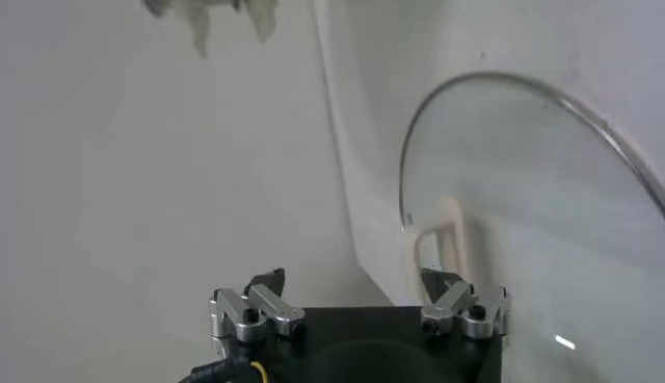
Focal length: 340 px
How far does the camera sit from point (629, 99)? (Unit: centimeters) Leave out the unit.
16.0
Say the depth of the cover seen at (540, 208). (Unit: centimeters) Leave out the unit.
22.0
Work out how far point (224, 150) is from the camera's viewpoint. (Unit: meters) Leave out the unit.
0.596
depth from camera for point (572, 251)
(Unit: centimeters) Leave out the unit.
20.4
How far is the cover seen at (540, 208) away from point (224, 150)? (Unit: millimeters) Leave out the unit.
505
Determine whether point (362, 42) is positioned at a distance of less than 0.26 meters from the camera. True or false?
false
